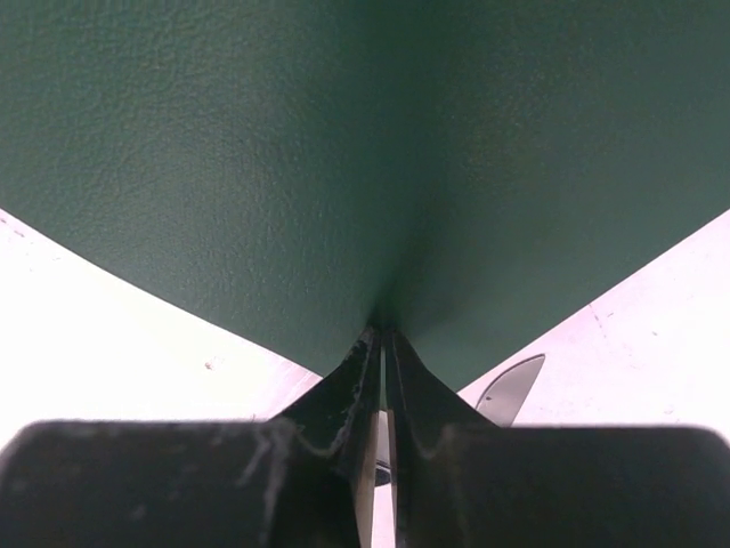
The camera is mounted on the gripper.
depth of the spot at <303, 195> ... 13.0 cm
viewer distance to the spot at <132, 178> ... 13.0 cm
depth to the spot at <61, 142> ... 12.4 cm
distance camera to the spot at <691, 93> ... 11.0 cm
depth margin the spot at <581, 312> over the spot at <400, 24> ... 4.4 cm
